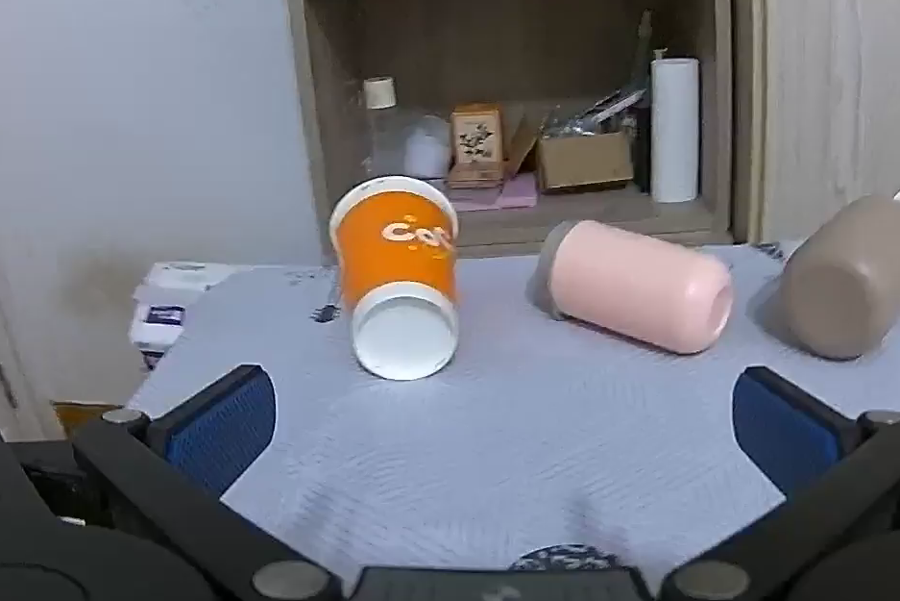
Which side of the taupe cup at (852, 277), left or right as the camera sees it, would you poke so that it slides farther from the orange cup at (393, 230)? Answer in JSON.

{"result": "left"}

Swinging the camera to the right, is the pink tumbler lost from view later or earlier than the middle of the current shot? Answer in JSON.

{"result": "later"}

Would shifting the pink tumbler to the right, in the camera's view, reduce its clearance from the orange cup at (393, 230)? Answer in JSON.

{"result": "no"}

